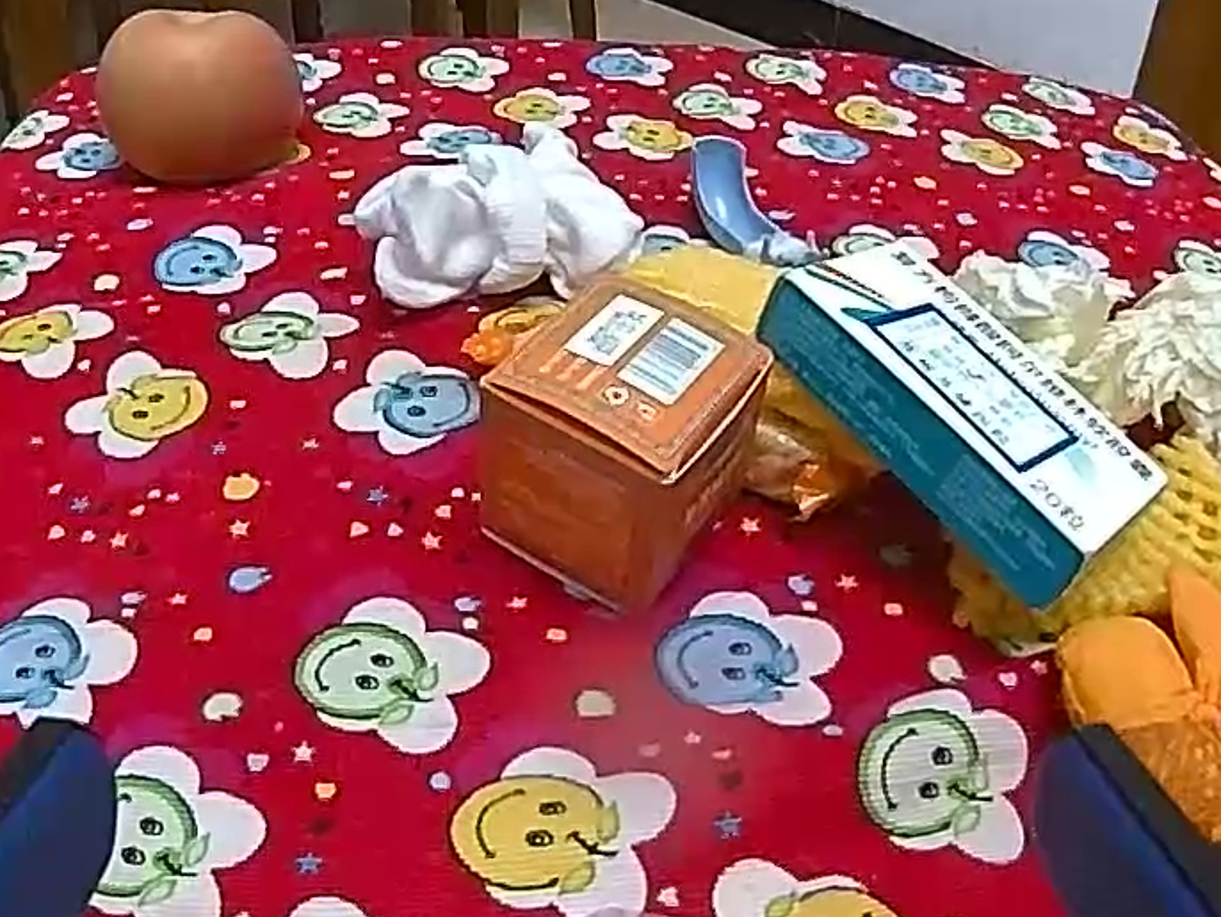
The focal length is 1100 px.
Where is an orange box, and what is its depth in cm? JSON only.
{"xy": [616, 449], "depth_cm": 20.4}
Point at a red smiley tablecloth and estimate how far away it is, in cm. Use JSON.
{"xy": [278, 520], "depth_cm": 24.5}
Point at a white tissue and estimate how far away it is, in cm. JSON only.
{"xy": [501, 218], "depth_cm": 30.0}
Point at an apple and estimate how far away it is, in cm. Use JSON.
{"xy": [198, 93], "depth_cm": 35.1}
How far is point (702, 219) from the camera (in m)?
0.365
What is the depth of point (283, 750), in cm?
19.6
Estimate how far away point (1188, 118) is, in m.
1.597
